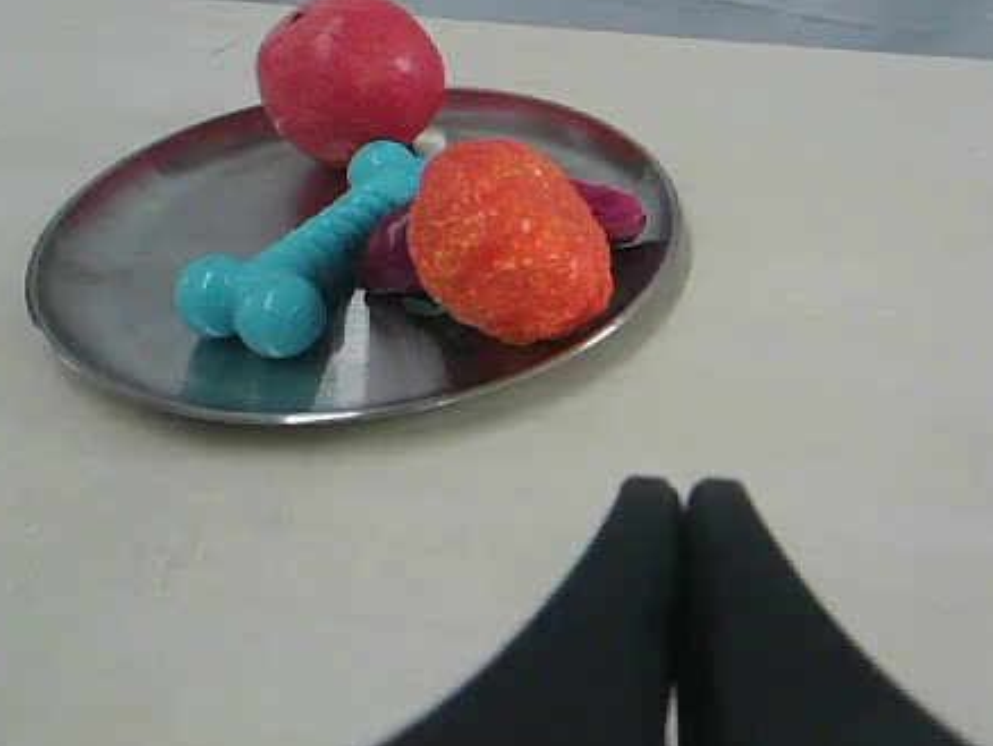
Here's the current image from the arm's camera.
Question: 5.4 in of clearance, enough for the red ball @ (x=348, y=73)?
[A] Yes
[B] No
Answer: A

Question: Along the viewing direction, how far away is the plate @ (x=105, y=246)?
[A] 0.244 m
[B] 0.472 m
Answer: B

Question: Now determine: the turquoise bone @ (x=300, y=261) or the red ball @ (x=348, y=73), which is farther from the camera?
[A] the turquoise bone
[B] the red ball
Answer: B

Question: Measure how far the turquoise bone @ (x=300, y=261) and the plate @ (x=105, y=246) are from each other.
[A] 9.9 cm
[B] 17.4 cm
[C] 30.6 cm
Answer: A

